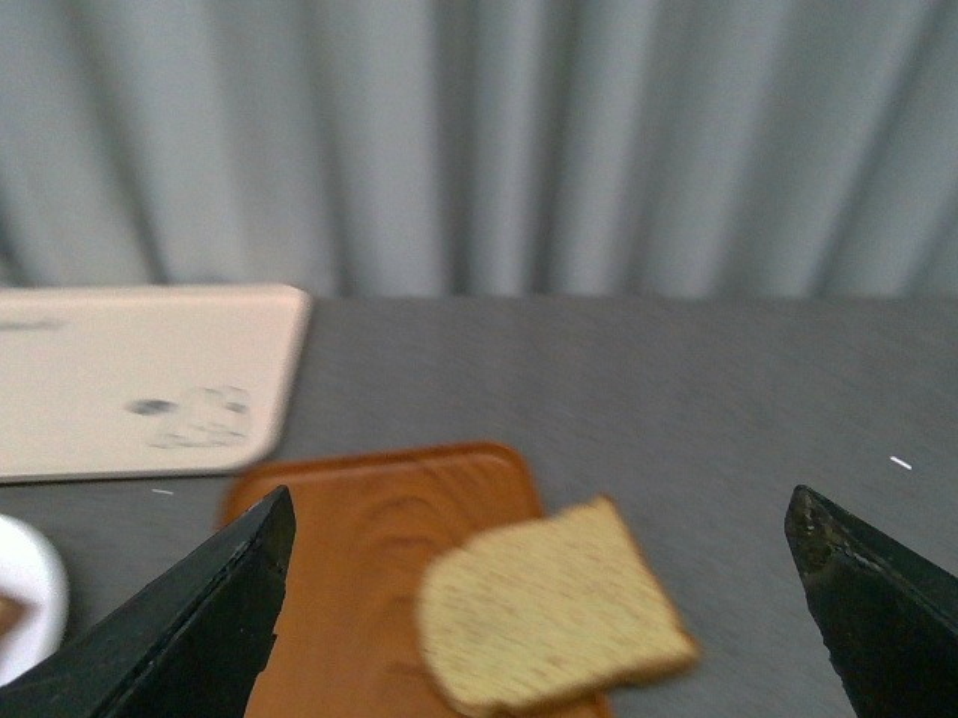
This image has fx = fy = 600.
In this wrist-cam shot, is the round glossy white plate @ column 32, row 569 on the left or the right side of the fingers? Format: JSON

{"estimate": "left"}

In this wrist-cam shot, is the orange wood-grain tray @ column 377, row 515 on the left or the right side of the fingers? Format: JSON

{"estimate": "left"}

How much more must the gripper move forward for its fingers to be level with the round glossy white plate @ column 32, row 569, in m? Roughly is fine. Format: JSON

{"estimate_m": 0.16}

